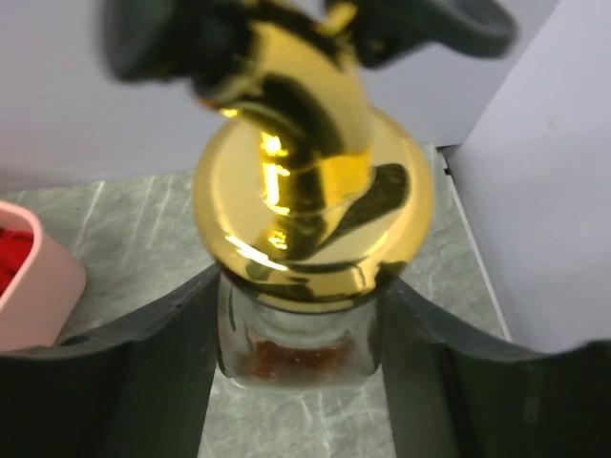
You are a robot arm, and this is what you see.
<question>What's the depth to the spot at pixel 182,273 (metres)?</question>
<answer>The estimated depth of the spot at pixel 182,273 from the camera is 0.313 metres.</answer>
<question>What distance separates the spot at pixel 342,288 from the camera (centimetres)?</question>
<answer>Seen from the camera, the spot at pixel 342,288 lies at a depth of 9.0 centimetres.</answer>
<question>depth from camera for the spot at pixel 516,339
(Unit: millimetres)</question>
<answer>From where the picture was taken, the spot at pixel 516,339 is about 315 millimetres away.</answer>
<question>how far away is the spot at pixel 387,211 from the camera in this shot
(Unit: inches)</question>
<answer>In camera coordinates, the spot at pixel 387,211 has a depth of 3.7 inches.</answer>
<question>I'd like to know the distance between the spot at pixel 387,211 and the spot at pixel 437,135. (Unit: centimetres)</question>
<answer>As the crow flies, the spot at pixel 387,211 to the spot at pixel 437,135 is 31.8 centimetres.</answer>
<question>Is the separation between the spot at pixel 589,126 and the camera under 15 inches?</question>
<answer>yep</answer>
